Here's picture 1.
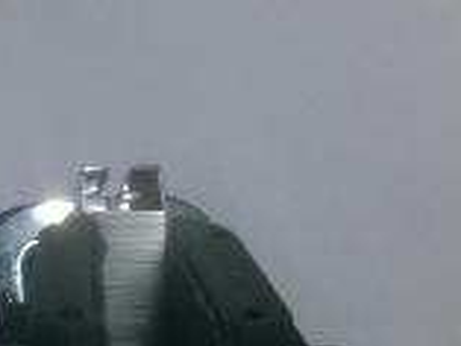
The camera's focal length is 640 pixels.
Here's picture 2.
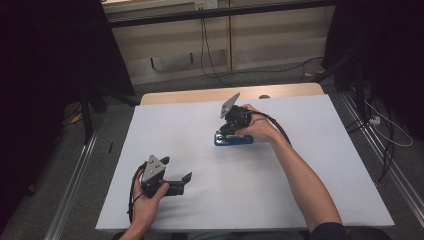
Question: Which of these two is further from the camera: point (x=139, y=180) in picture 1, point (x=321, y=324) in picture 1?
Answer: That's point (x=321, y=324) in picture 1.

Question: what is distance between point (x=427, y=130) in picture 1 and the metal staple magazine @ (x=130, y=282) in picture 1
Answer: It comes to 4.8 inches.

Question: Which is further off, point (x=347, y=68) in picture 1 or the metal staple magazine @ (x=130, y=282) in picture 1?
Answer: That's point (x=347, y=68) in picture 1.

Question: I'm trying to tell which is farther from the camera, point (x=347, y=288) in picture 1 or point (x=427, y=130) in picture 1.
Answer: Point (x=427, y=130) in picture 1 is deeper.

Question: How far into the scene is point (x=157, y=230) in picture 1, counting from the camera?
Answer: Maybe 3.6 inches.

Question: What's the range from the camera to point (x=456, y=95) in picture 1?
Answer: Its depth is about 7.8 inches.

